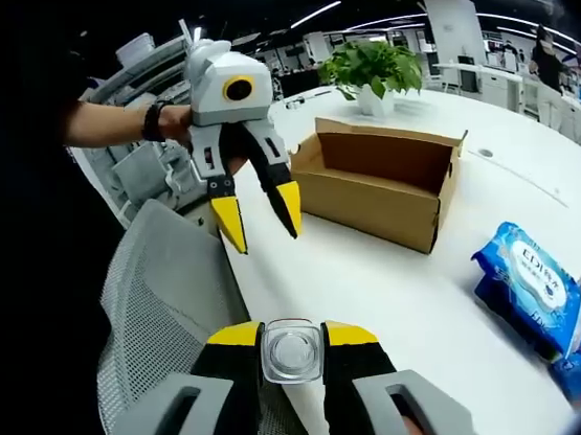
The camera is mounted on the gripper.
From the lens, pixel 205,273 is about 34.6 centimeters away.
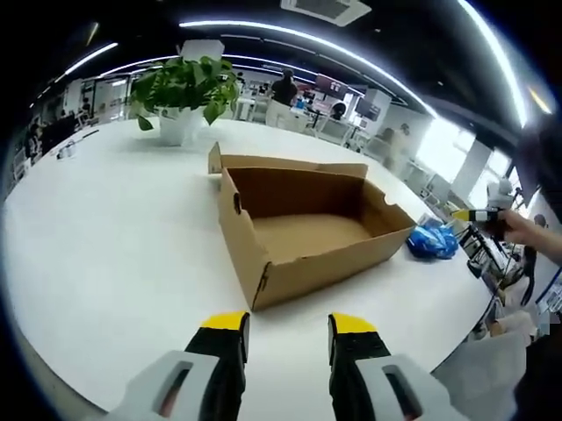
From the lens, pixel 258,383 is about 12.5 centimeters away.
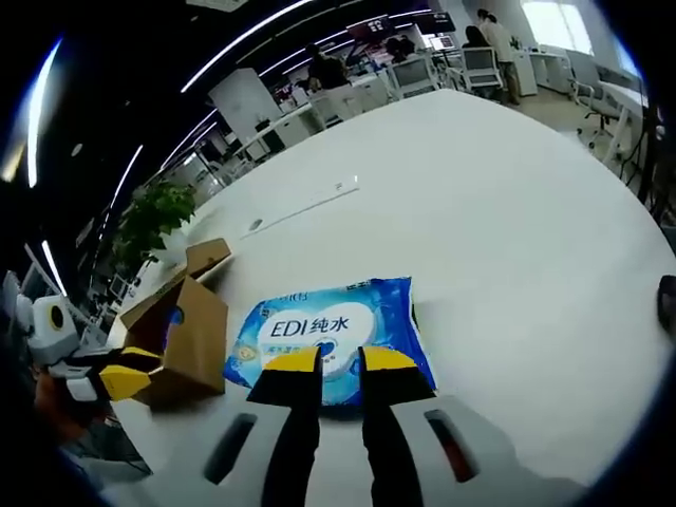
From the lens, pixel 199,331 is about 23.7 centimeters away.
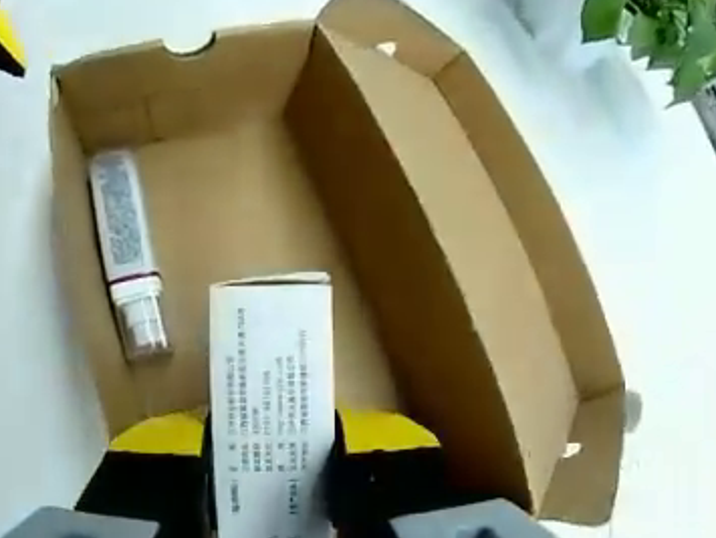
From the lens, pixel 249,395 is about 8.9 centimeters away.
